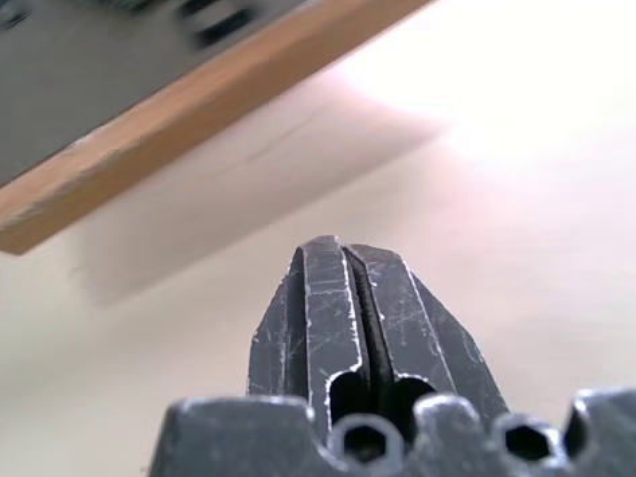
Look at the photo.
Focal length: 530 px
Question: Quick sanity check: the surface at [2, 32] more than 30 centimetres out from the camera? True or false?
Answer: False

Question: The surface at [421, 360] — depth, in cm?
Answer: It's 7 centimetres away.

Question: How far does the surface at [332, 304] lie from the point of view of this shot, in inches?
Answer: Somewhere near 3 inches.

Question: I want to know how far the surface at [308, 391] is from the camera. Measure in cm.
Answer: About 6 centimetres from the camera.

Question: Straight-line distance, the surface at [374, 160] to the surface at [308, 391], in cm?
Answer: Just about 14 centimetres.

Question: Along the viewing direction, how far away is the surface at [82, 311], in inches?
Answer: Roughly 7 inches from the viewpoint.

